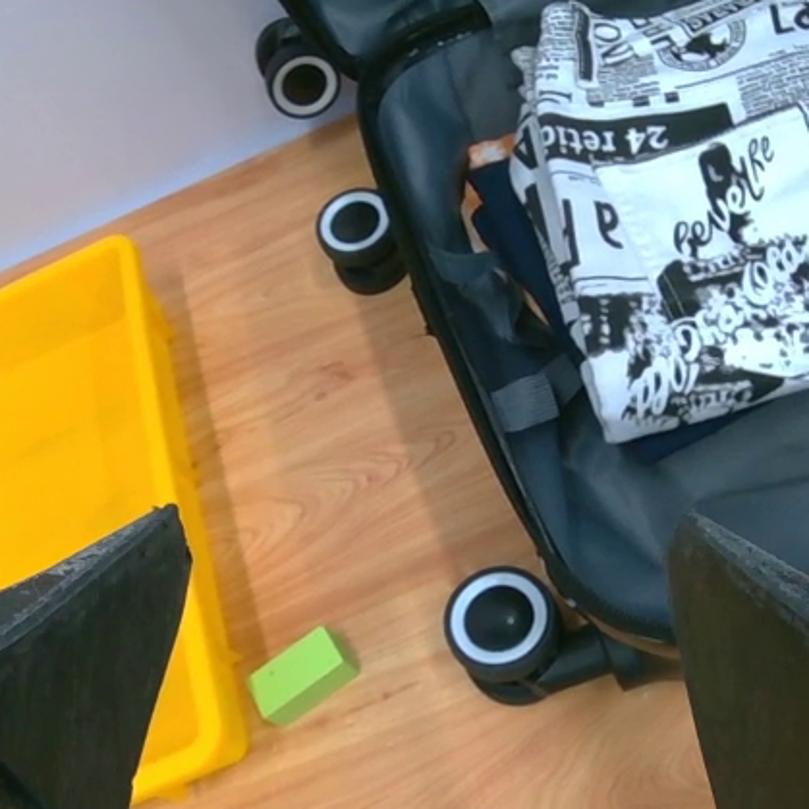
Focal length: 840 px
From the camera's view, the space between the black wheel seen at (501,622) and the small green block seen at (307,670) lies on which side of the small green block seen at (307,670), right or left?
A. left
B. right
B
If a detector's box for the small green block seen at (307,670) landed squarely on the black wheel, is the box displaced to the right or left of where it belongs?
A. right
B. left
A
